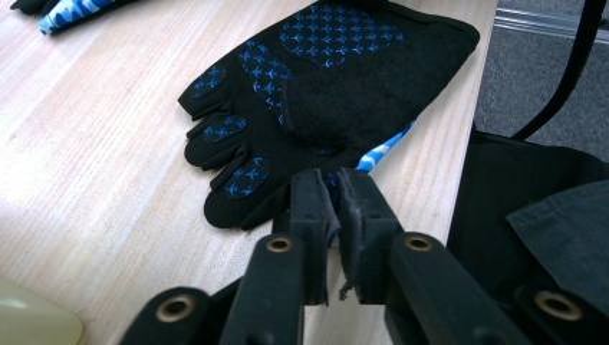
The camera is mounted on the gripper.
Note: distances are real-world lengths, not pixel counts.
### The point at (319,255) from the point at (17,163), distance?
around 6 inches

### The point at (435,258) from the point at (522,25), distance?
around 50 inches

### The point at (451,174) from the point at (368,58), distance?
around 2 inches

### Along the viewing direction, how far away is the point at (17,163)?
around 5 inches

### Given 5 inches, is the point at (319,255) nearer the camera than that?
yes

### Say the depth of the point at (368,58).
around 5 inches

